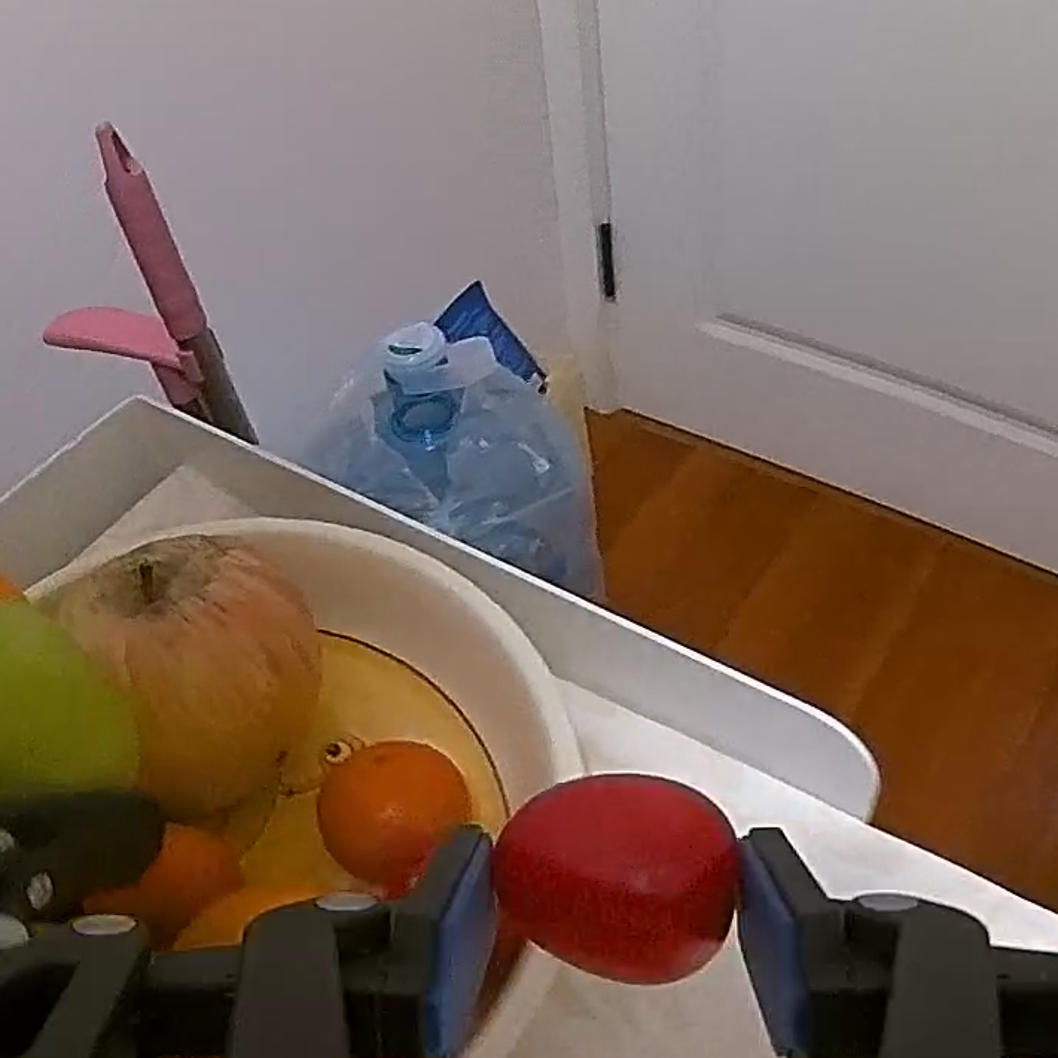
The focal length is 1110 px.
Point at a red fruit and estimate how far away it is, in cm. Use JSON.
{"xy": [621, 874], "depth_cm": 12.8}
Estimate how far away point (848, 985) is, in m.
0.095
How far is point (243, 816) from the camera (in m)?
0.264
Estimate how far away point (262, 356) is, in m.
1.016
